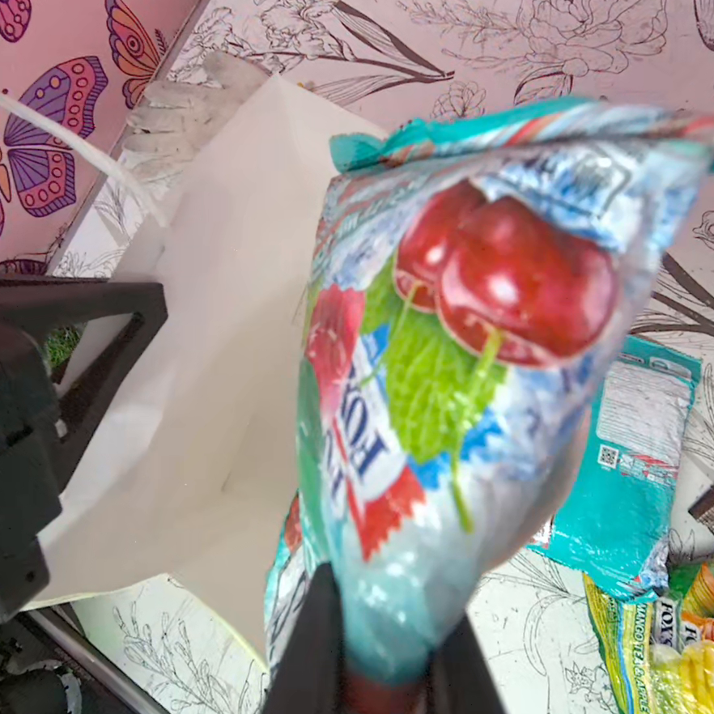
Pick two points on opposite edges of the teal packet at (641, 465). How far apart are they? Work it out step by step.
Actual size ≈ 16.5 cm
Opposite edges: (591, 578), (690, 356)
Apparent size = √((690 − 591)² + (578 − 356)²) = 243 px
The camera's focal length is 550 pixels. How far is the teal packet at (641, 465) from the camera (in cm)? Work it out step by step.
Depth = focal length × actual size ÷ apparent size = 550 × 16.5 ÷ 243 = 37.3 cm
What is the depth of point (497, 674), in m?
0.379
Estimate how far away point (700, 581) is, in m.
0.347
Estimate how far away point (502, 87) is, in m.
0.529
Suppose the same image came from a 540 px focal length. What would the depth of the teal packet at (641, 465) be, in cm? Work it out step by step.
Depth = focal length × actual size ÷ apparent size = 540 × 16.5 ÷ 243 = 36.7 cm
